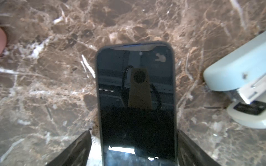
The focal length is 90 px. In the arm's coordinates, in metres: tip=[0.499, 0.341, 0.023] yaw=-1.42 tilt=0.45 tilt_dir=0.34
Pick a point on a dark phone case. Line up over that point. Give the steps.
Dark phone case: pixel (174, 86)
Where the gripper would land: (132, 133)
Error right in the image ≈ 0.044 m
Error up in the image ≈ 0.047 m
Image right, in the arm's axes = (cos(yaw), sin(yaw)) = (cos(-1.42), sin(-1.42)) = (0.150, -0.989)
Image up, in the arm's axes = (-sin(yaw), cos(yaw)) = (0.989, 0.150)
Move = error right · image right + error up · image up = 0.044 · (0.150, -0.989) + 0.047 · (0.989, 0.150) = (0.053, -0.036) m
New position = tip + move = (0.499, 0.341) + (0.053, -0.036) = (0.552, 0.305) m
Distance to move = √(0.053² + (-0.036)²) = 0.064 m
Lined up before the move (within 0.02 m)? 0.064 ≥ 0.02, so no
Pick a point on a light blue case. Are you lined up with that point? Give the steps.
Light blue case: pixel (235, 77)
Where the gripper would land: (132, 133)
Error right in the image ≈ 0.078 m
Error up in the image ≈ 0.054 m
Image right, in the arm's axes = (cos(yaw), sin(yaw)) = (cos(-1.42), sin(-1.42)) = (0.150, -0.989)
Image up, in the arm's axes = (-sin(yaw), cos(yaw)) = (0.989, 0.150)
Move = error right · image right + error up · image up = 0.078 · (0.150, -0.989) + 0.054 · (0.989, 0.150) = (0.065, -0.069) m
New position = tip + move = (0.499, 0.341) + (0.065, -0.069) = (0.564, 0.272) m
Distance to move = √(0.065² + (-0.069)²) = 0.095 m
Lined up (within 0.02 m)? 0.095 ≥ 0.02, so no
